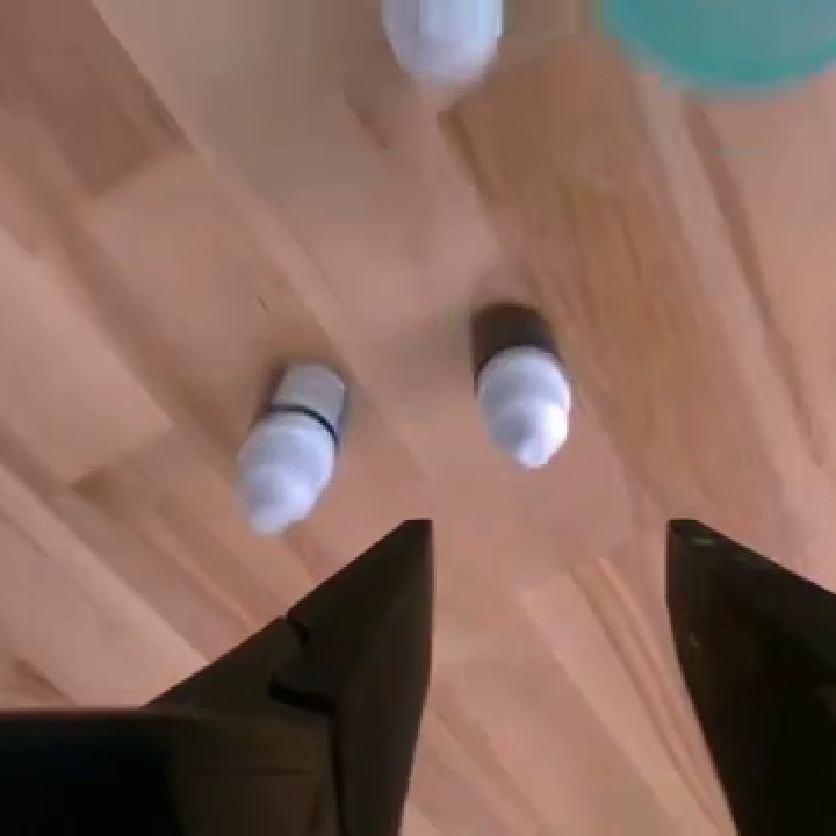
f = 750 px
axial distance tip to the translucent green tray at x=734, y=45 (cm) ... 3
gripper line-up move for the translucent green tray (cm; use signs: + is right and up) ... [3, 7]
